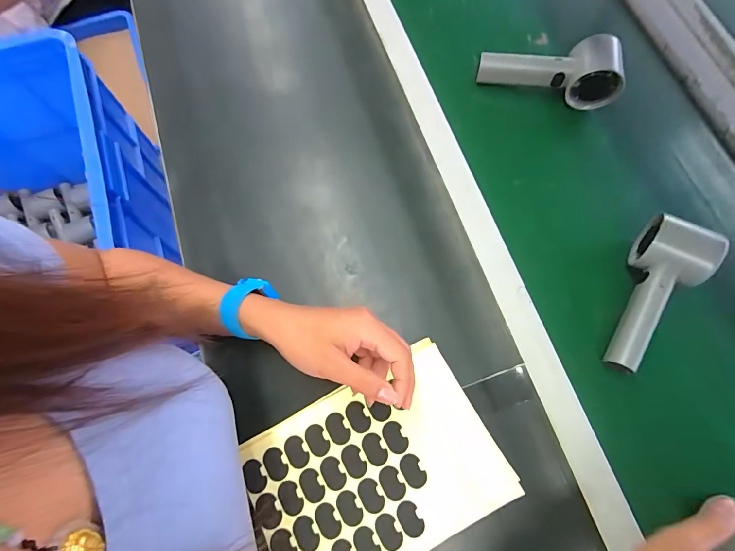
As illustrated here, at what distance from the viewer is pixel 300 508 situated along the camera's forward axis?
336 mm

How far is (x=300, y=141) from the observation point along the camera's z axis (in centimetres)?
44.8

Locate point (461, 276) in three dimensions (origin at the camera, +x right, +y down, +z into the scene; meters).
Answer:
(0.098, 0.001, 0.383)

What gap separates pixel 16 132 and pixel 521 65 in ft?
2.937

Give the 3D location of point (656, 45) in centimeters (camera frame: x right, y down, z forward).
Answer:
(37.0, -29.4, 47.2)

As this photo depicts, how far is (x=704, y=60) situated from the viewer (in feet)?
1.477

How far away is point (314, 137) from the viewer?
0.447 metres

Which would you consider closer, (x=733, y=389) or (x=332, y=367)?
(x=332, y=367)

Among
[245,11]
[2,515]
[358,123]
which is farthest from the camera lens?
[245,11]

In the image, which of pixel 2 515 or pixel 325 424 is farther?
pixel 325 424

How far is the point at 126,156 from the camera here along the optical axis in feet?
2.129

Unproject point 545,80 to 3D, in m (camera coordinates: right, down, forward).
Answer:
(0.206, -0.227, 0.428)

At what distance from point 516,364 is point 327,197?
27.0 cm

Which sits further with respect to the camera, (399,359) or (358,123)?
(358,123)

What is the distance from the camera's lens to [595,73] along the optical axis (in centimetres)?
40.4

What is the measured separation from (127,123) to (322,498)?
74.4 centimetres

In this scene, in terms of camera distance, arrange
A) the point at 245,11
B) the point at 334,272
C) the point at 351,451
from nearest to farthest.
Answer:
the point at 351,451, the point at 334,272, the point at 245,11

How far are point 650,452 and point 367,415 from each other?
29.4cm

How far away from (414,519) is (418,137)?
0.389 meters

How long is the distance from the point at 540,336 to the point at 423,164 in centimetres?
22.1

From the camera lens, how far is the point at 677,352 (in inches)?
15.88

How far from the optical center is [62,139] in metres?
0.741

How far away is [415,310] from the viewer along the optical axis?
38.1 cm
